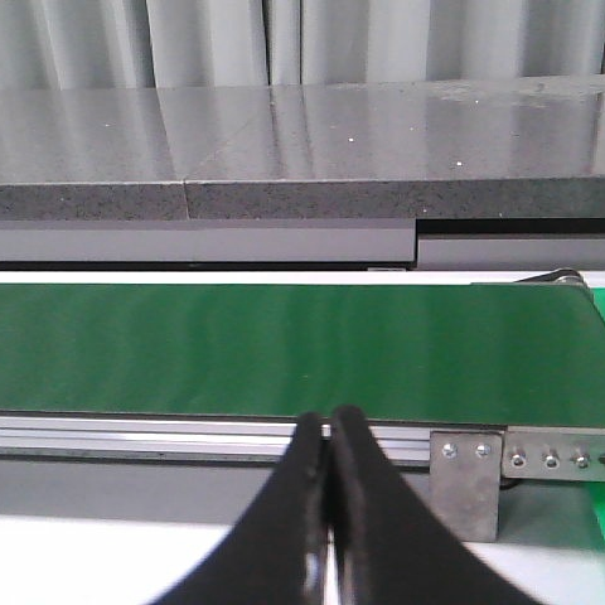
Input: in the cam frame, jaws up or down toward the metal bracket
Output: down
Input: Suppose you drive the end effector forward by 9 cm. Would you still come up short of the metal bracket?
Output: yes
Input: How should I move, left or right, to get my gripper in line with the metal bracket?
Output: right
